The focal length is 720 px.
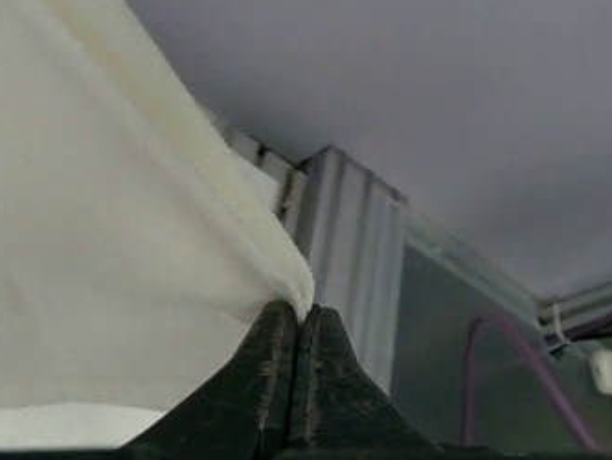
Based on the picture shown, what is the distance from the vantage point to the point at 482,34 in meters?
0.464

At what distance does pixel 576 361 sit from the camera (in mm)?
705

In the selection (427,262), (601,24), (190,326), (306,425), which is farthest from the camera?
(427,262)

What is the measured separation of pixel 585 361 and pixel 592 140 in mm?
284

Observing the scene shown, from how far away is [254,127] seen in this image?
56.4 centimetres

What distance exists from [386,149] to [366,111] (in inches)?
1.74

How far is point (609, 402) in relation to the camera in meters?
0.718

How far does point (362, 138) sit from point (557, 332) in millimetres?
283

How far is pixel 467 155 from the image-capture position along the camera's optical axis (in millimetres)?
560

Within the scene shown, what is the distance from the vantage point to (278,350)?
0.370 ft

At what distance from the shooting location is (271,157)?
21.77 inches

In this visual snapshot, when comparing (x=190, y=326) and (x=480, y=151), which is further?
(x=480, y=151)

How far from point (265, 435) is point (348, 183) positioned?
1.632 feet

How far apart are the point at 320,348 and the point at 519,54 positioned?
40.7 centimetres

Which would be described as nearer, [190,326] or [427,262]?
[190,326]

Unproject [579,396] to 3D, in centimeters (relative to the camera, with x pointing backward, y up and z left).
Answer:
(-68.8, -16.2, -26.7)

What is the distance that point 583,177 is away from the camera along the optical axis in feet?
1.837

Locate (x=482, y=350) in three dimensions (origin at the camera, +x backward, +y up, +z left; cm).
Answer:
(-60.9, -10.3, -15.1)

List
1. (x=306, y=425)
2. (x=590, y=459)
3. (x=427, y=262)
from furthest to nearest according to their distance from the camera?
(x=427, y=262) → (x=306, y=425) → (x=590, y=459)

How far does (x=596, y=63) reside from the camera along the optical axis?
467 mm

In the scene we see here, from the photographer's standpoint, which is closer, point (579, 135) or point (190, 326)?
point (190, 326)

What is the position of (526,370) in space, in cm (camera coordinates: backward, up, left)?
(-64.0, -12.7, -19.9)
